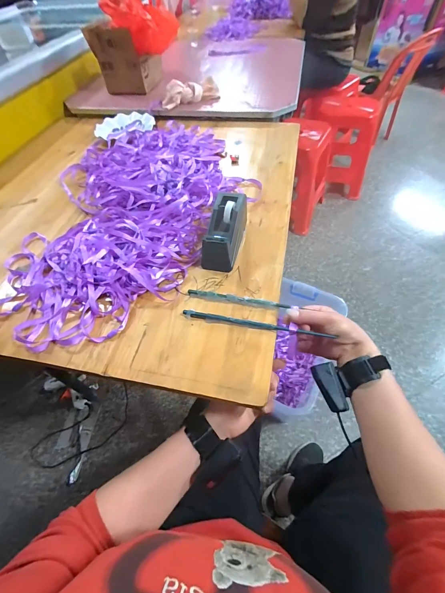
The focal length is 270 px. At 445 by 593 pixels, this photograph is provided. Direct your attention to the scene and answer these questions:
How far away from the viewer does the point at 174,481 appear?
0.37 m

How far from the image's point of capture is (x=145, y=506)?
1.148 ft

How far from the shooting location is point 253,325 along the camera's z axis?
430 millimetres

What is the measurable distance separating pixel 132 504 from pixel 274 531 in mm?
310

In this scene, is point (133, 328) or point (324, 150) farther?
point (324, 150)

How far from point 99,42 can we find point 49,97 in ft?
0.82

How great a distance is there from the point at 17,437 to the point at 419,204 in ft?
7.99

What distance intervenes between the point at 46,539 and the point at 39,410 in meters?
1.00

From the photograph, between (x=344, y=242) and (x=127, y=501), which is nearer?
(x=127, y=501)

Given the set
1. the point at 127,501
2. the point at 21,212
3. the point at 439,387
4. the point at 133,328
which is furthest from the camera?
the point at 439,387

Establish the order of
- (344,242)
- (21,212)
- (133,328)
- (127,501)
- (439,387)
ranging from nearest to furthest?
(127,501), (133,328), (21,212), (439,387), (344,242)

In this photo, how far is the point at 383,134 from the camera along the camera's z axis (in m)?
2.09

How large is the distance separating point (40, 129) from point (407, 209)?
1.99 metres

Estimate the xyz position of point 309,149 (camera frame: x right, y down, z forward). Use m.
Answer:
(0.420, -0.710, 1.316)

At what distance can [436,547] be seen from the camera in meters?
0.25

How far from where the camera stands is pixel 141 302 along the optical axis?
466 mm

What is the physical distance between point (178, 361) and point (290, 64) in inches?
60.83

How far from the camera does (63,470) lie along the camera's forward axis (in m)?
0.96

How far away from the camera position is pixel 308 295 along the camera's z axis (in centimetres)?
104.6

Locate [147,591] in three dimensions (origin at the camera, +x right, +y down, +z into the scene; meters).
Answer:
(-0.059, 0.231, 0.213)

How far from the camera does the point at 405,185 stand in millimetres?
1779

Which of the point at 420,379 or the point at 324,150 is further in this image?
the point at 324,150

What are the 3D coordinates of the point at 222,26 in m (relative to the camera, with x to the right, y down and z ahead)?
(0.001, -1.399, 1.413)
